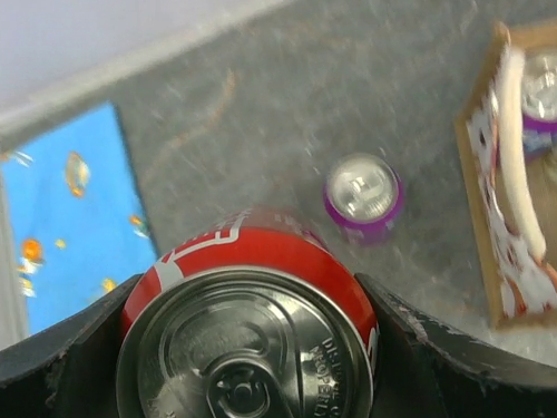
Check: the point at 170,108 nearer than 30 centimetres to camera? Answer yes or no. No.
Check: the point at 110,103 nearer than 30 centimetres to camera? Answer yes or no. No.
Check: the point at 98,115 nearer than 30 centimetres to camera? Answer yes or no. No.
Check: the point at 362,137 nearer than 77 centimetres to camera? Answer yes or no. Yes.
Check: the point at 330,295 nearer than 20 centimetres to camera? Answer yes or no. Yes.
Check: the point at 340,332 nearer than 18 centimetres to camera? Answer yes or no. Yes.
